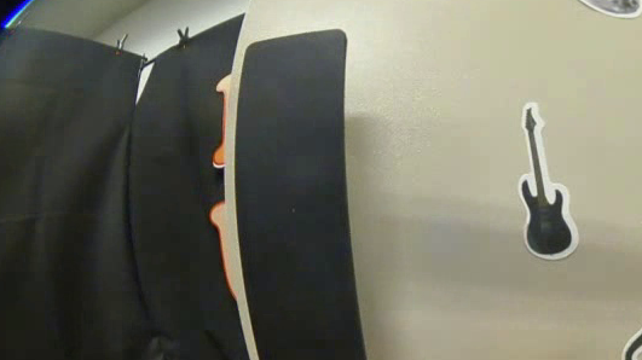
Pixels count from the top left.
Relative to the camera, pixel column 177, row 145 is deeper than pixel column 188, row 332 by 14.8 centimeters.
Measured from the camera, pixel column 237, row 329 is 81.9 centimeters away.
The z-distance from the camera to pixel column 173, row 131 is 102.2 centimeters.
